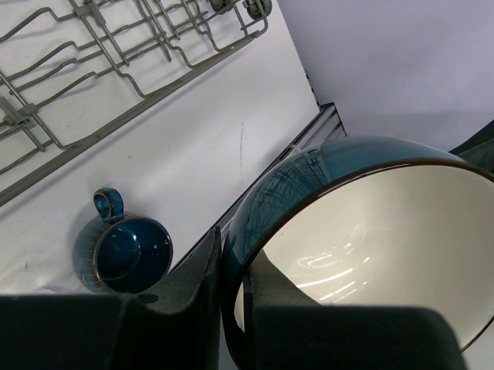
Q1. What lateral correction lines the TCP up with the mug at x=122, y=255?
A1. Left 12.8cm

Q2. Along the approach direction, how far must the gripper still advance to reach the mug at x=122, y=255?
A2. 8.8cm

